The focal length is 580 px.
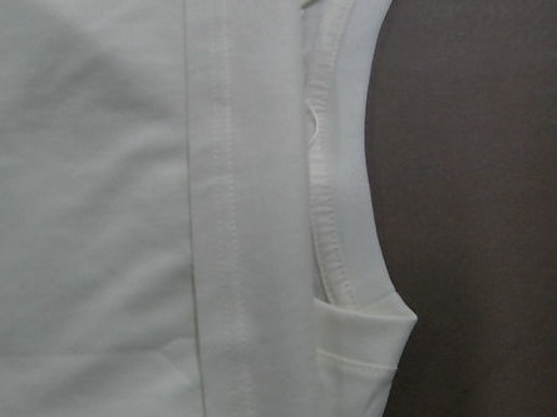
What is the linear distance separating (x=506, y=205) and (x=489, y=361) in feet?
0.220

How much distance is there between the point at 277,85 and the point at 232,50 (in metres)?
0.028

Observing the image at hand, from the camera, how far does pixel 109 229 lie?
25.6cm

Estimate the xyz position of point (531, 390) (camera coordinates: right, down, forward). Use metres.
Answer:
(0.104, 0.075, 0.234)

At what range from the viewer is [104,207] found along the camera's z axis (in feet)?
0.846

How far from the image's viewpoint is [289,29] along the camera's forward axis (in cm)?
26.7

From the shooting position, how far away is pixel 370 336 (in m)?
0.237

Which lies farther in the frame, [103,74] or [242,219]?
[103,74]

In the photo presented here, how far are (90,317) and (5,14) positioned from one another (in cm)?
14.9

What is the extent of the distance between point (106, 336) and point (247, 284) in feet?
0.213

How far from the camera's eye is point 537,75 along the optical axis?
0.262 metres

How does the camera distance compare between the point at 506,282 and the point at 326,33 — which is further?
the point at 326,33

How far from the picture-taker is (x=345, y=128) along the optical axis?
261 millimetres

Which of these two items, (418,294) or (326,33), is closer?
(418,294)

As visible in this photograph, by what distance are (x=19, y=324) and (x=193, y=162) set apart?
4.05 inches

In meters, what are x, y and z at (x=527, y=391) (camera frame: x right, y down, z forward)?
(0.103, 0.076, 0.234)

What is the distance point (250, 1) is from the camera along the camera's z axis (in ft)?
0.896

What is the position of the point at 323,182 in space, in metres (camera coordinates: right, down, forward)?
(0.019, -0.011, 0.254)

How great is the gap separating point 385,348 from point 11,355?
0.159 metres

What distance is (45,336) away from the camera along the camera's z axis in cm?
24.8

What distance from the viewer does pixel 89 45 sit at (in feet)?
0.893
